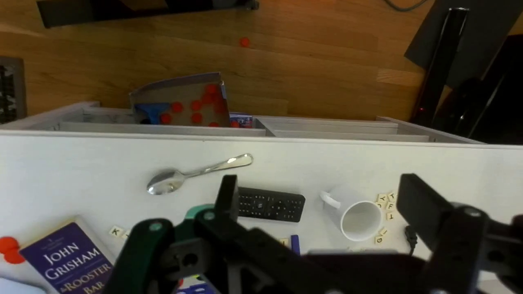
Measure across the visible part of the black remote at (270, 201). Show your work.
Physical span ~ 5.9 cm
Opposite edges: (268, 219), (272, 190)
Span in pixels = sqrt((272 - 268)**2 + (219 - 190)**2) = 29 px
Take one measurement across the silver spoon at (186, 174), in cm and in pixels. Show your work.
Physical span ~ 18.8 cm
Opposite edges: (147, 188), (248, 153)
Span in pixels = sqrt((248 - 147)**2 + (188 - 153)**2) = 107 px
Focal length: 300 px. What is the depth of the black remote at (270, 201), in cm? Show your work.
Distance = focal length * physical span / span in pixels = 300 * 5.9 / 29 = 61.0 cm
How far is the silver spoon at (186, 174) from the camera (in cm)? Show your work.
Distance = focal length * physical span / span in pixels = 300 * 18.8 / 107 = 52.7 cm
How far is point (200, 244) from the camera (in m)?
0.111
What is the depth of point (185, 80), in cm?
101.1
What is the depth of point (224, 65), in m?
1.112
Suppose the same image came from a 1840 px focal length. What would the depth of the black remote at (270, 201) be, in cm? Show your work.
Distance = focal length * physical span / span in pixels = 1840 * 5.9 / 29 = 374.3 cm
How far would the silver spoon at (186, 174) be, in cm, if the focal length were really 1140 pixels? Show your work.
Distance = focal length * physical span / span in pixels = 1140 * 18.8 / 107 = 200.3 cm
